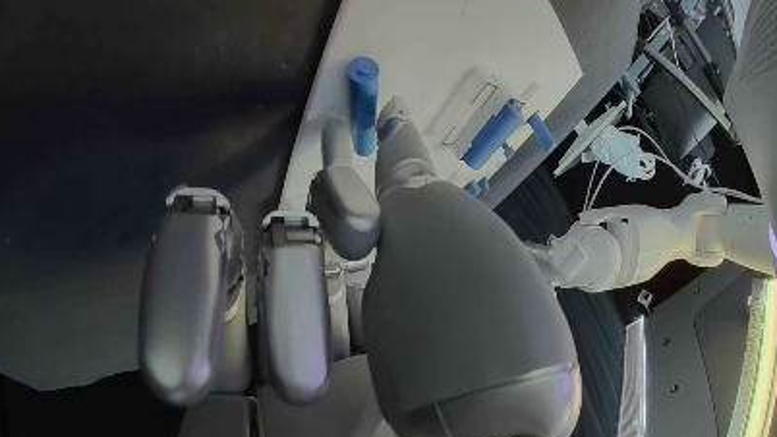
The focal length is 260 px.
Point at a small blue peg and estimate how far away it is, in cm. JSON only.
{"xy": [360, 93], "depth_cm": 11.1}
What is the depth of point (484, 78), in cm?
16.4
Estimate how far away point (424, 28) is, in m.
0.12
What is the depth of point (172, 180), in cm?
10.4
